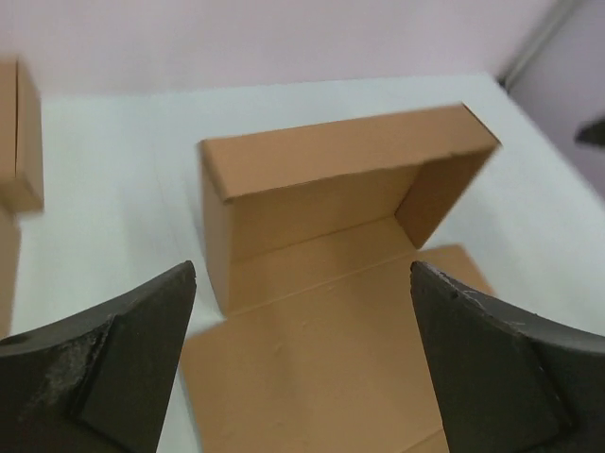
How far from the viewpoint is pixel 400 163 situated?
28.6cm

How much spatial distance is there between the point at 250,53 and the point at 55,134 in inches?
11.08

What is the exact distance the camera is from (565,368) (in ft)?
0.202

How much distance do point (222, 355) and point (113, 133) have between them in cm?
32.9

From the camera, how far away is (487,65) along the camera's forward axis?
74.3 centimetres

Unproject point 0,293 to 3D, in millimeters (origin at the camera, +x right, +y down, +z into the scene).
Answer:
(-261, 55, 313)

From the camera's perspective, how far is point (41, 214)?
15.99 inches

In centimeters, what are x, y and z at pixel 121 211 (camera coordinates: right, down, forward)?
(-21.4, -2.0, 42.7)

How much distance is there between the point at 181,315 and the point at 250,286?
0.271 metres

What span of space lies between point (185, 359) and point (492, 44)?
0.754m

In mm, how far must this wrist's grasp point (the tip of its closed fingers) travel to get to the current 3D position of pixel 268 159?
136

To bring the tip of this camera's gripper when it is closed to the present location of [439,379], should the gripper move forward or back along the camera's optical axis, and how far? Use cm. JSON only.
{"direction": "back", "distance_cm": 2.9}

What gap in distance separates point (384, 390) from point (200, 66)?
0.475 meters

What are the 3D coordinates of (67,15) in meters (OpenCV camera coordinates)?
(-0.265, -0.238, 0.407)

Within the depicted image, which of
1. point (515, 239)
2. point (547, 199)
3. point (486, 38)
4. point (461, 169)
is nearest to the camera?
point (461, 169)

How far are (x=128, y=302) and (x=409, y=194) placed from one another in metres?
0.393

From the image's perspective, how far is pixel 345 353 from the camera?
38.2 cm

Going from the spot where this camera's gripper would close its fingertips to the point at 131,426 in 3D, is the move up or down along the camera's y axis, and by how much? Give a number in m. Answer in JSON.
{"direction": "down", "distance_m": 0.034}

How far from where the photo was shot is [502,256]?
490mm

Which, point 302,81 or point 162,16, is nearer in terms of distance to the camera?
point 162,16

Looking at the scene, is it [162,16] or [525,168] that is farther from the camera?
[525,168]

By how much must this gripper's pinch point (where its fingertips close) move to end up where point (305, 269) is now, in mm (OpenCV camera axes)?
(2, 28, 278)

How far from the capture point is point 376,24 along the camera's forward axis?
56.4 centimetres

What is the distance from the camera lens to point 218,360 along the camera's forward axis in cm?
35.7

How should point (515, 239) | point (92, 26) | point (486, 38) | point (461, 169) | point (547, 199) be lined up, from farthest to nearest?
1. point (486, 38)
2. point (547, 199)
3. point (515, 239)
4. point (92, 26)
5. point (461, 169)

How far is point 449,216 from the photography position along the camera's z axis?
51.2cm
